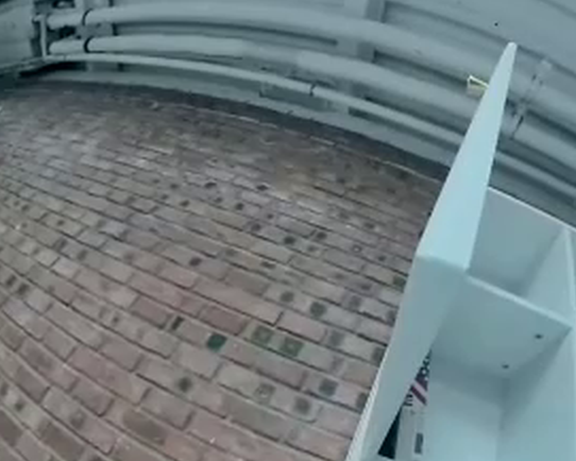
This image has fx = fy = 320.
From the viewpoint of this photo, the spot at pixel <217, 194> is 1106 mm away.
From the viewpoint of this photo, the spot at pixel <190, 351> is 705 mm away.
From the viewpoint of this photo, the spot at pixel <194, 370> is 671 mm away.
From the viewpoint of this photo, the spot at pixel <532, 268> is 648 mm away.
